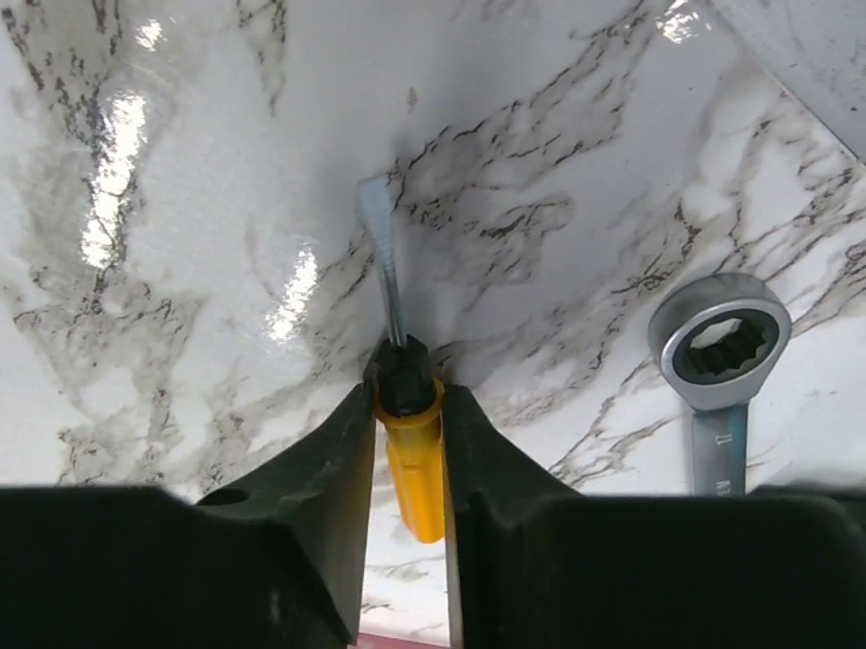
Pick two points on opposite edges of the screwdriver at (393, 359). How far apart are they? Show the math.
Actual size ≈ 1.4 cm
Edge pixels: (374, 361), (429, 357)
Apparent size = √((429 - 374)² + (361 - 357)²) = 55 px
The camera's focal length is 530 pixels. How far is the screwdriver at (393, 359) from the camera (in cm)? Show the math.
Depth = focal length · actual size / apparent size = 530 · 1.4 / 55 = 13.5 cm
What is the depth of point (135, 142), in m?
0.101
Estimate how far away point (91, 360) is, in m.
0.137
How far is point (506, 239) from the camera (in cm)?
12.1
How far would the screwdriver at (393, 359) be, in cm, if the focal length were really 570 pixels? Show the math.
Depth = focal length · actual size / apparent size = 570 · 1.4 / 55 = 14.5 cm
